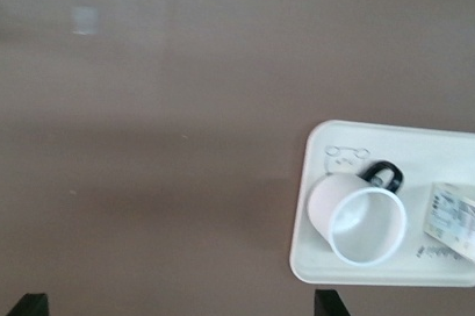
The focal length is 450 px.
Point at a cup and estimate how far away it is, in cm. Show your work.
Location: (360, 216)
Endpoints: (349, 173), (373, 263)
Size in pixels = √((373 - 349)² + (263 - 173)²) = 93 px
True size ≈ 11.2 cm
Depth = focal length · true size / size in pixels = 450 · 11.2 / 93 = 54.2 cm
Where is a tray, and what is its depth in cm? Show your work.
Location: (430, 156)
Endpoints: (396, 284), (411, 128)
Size in pixels = √((411 - 396)² + (284 - 128)²) = 157 px
True size ≈ 21.8 cm
Depth = focal length · true size / size in pixels = 450 · 21.8 / 157 = 62.5 cm
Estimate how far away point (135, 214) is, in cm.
54.9
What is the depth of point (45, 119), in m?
0.513
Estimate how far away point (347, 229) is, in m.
0.597
